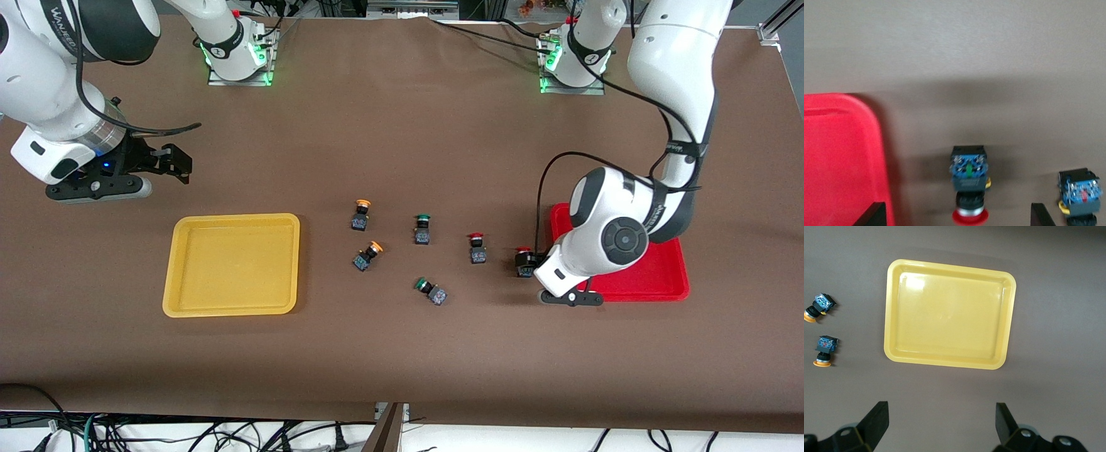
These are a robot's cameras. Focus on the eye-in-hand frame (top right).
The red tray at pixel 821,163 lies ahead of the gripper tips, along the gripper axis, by 8.9 centimeters.
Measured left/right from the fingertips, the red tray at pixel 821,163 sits 14.9 centimeters to the left.
